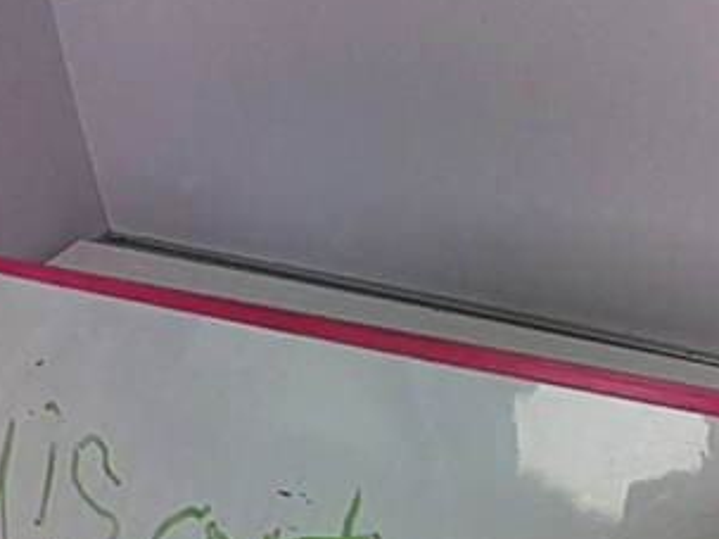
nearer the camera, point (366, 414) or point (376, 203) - Point (366, 414)
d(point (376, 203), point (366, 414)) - 21.0 in
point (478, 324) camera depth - 25.7 in
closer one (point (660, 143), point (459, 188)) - Point (660, 143)
